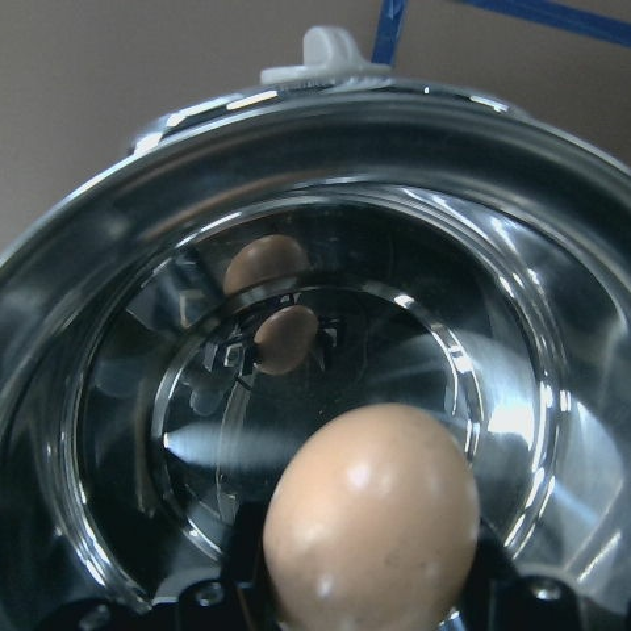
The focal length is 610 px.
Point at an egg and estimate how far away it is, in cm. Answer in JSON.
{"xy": [372, 527], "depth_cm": 11.9}
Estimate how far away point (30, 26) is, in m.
0.247
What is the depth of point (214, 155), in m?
0.143
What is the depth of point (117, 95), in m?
0.256
